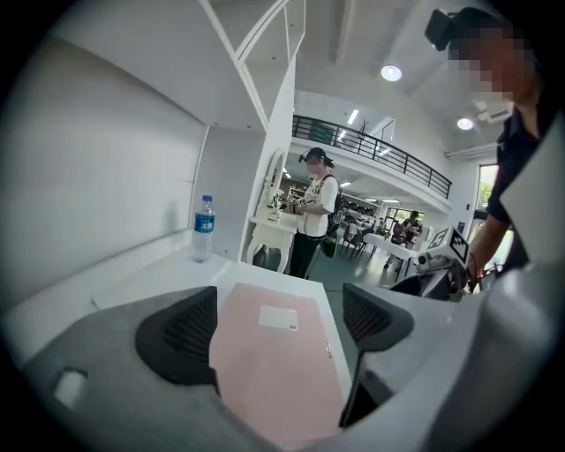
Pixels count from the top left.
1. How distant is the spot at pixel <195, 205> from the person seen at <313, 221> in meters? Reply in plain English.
Close to 0.97 meters.
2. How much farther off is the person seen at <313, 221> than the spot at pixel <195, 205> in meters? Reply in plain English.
The gap is 0.72 meters.
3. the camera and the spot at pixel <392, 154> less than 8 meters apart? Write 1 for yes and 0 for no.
1
